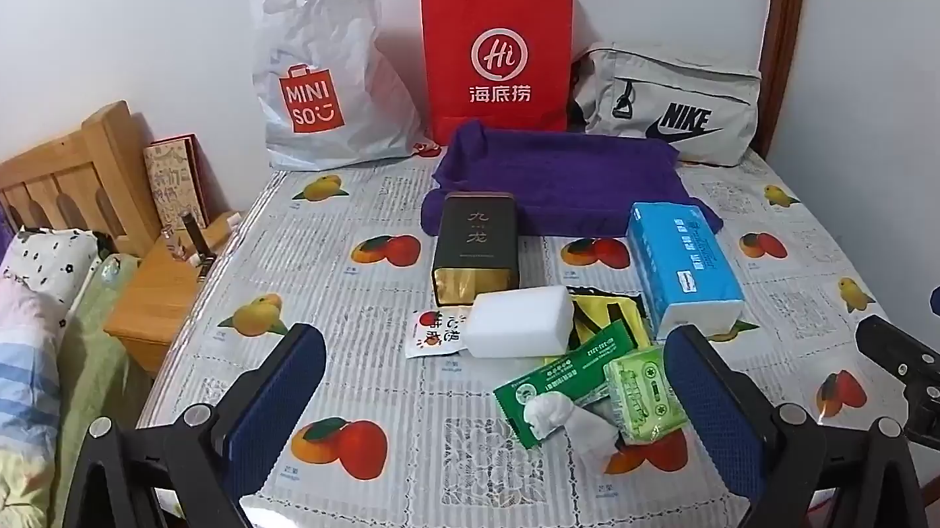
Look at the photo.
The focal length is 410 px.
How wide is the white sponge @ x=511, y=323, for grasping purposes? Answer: ~0.05 m.
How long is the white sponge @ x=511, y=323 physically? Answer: ~0.08 m.
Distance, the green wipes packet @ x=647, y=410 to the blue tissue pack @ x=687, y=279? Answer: ~0.13 m.
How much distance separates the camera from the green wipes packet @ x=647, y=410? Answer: ~0.27 m.
